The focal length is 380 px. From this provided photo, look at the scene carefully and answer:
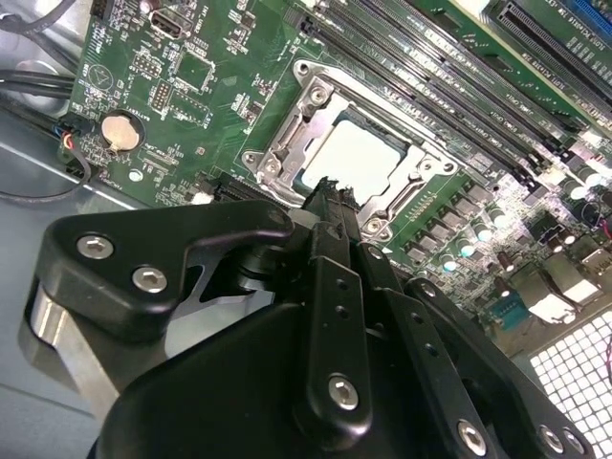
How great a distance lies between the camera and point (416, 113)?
0.624 ft

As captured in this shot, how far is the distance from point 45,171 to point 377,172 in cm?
18.4

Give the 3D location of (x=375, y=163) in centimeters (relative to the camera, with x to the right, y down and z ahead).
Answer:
(3.7, -3.4, 20.0)

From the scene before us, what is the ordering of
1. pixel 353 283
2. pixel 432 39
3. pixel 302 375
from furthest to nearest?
1. pixel 432 39
2. pixel 353 283
3. pixel 302 375

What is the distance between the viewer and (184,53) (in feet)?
0.596

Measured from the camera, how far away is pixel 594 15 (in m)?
0.157

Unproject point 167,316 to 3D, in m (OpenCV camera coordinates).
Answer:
(-0.025, 0.016, 0.069)

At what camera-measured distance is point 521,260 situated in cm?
24.0

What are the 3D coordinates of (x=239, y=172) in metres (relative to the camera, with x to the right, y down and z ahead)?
(-0.037, -0.031, 0.216)

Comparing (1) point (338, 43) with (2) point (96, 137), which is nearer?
(1) point (338, 43)

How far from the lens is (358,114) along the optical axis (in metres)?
0.189

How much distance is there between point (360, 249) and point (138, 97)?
0.146 meters

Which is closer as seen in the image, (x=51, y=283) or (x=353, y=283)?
(x=51, y=283)

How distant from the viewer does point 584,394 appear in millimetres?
202

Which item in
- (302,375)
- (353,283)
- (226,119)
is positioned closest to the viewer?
(302,375)

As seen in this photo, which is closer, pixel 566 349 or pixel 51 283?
pixel 51 283

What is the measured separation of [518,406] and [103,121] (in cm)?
21.3

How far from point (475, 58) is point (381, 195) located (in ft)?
0.263

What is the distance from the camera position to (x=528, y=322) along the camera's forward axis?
0.249 metres

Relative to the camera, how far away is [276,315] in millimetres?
83

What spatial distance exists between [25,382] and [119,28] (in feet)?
0.512

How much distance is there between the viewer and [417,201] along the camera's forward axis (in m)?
0.220

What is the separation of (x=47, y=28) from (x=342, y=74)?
153 mm
